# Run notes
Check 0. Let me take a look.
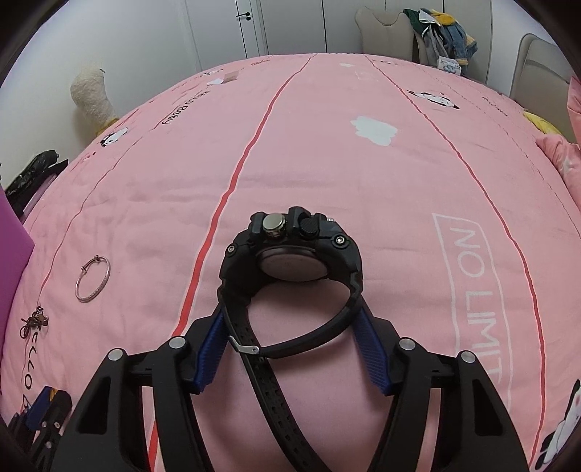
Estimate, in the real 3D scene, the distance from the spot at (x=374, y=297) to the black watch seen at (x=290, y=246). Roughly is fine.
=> The vector from the spot at (x=374, y=297) to the black watch seen at (x=290, y=246) has a length of 0.06 m.
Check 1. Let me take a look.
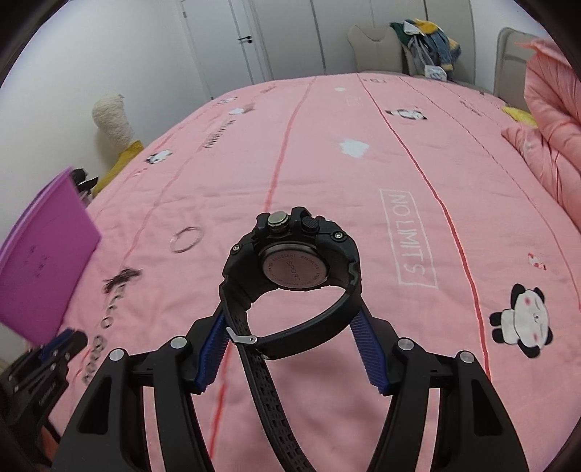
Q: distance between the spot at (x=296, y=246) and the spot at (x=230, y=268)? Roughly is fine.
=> The straight-line distance between the spot at (x=296, y=246) and the spot at (x=230, y=268) is 0.03 m.
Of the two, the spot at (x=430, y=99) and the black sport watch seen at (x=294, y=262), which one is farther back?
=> Looking at the spot at (x=430, y=99) and the black sport watch seen at (x=294, y=262), the one further back is the spot at (x=430, y=99).
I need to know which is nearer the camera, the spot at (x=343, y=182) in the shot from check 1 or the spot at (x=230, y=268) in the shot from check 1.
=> Looking at the spot at (x=343, y=182) in the shot from check 1 and the spot at (x=230, y=268) in the shot from check 1, what sits nearer the lens is the spot at (x=230, y=268) in the shot from check 1.
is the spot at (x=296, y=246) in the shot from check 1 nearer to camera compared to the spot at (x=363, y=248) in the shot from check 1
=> yes
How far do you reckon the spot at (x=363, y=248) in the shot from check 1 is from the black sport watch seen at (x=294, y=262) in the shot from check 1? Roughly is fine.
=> The estimated distance from the black sport watch seen at (x=294, y=262) in the shot from check 1 to the spot at (x=363, y=248) in the shot from check 1 is 0.15 m.
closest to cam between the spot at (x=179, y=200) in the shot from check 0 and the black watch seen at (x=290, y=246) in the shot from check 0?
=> Looking at the spot at (x=179, y=200) in the shot from check 0 and the black watch seen at (x=290, y=246) in the shot from check 0, the camera sits closer to the black watch seen at (x=290, y=246) in the shot from check 0.
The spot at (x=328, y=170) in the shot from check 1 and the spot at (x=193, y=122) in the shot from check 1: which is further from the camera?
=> Between the spot at (x=328, y=170) in the shot from check 1 and the spot at (x=193, y=122) in the shot from check 1, the more distant from the lens is the spot at (x=193, y=122) in the shot from check 1.
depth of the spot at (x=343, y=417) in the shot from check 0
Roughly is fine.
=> From where the picture was taken, the spot at (x=343, y=417) in the shot from check 0 is about 0.08 m away.
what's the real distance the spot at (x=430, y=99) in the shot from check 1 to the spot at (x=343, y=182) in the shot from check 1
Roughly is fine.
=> The distance separating the spot at (x=430, y=99) in the shot from check 1 and the spot at (x=343, y=182) in the shot from check 1 is roughly 0.72 m.
